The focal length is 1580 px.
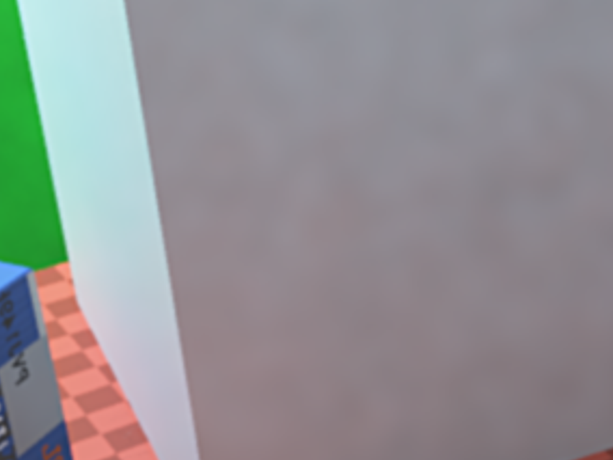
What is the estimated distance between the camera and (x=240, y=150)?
44.4cm

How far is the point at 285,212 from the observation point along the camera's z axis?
0.46 meters

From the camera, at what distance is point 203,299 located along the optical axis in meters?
0.46

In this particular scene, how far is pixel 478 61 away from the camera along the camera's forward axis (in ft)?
1.50

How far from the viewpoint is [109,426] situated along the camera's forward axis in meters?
0.58

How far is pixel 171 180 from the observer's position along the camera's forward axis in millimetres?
441

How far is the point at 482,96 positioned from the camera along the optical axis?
463 mm
